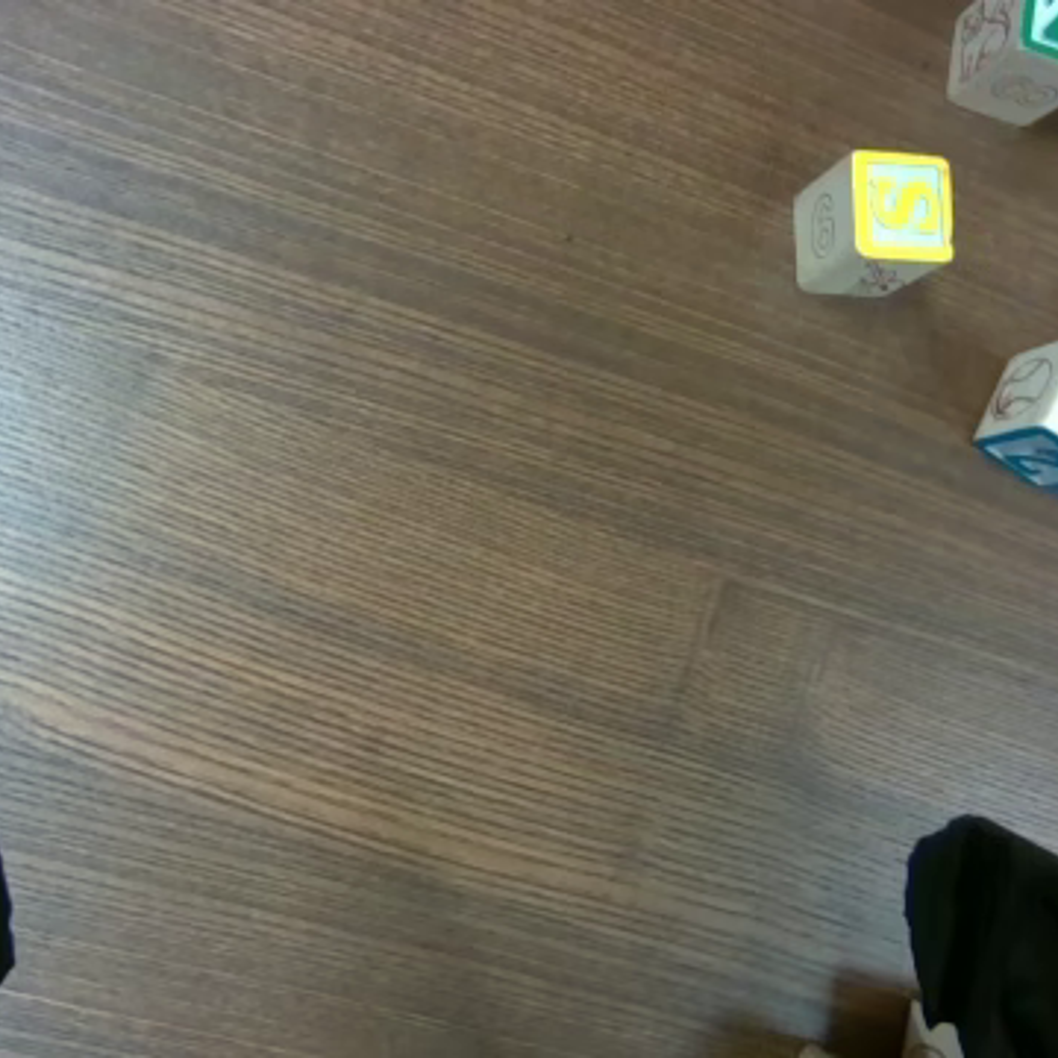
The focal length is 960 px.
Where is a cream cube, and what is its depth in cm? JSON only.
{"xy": [874, 218], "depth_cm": 25.3}
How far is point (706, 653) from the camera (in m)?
0.27
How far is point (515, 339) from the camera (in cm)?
26.3
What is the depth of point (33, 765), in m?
0.23
